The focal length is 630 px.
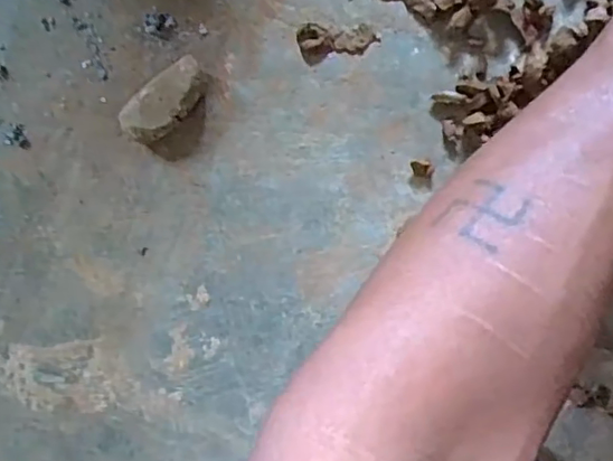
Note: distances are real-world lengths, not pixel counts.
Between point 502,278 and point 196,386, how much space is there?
10.39 inches

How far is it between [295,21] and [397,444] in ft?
0.962

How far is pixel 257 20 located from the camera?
1.291 feet

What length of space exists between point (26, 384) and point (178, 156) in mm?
182

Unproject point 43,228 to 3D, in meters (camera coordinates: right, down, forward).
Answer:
(-0.172, -0.001, 0.409)

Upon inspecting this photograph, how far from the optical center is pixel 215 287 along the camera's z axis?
1.323 feet

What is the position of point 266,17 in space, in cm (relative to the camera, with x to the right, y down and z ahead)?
(-2.5, -13.4, 39.3)

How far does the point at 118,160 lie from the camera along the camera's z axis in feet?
1.318

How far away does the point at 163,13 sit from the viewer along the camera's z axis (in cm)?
39.6

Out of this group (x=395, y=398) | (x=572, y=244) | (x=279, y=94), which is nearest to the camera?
(x=395, y=398)

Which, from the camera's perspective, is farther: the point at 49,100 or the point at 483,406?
the point at 49,100

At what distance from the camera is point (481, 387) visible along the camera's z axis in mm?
186

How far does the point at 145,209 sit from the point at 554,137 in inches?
10.36

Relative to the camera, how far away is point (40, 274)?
41.0 centimetres

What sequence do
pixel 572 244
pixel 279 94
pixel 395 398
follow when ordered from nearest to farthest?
pixel 395 398, pixel 572 244, pixel 279 94

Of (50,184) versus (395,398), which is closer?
(395,398)

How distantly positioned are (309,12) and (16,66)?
0.190m

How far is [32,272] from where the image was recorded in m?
0.411

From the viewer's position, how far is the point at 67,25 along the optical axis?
397 millimetres

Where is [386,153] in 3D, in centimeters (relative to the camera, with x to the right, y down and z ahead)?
(5.0, -4.8, 39.3)

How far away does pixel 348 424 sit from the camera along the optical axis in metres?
0.173

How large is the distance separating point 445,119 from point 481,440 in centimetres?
24.3

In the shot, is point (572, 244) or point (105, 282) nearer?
point (572, 244)
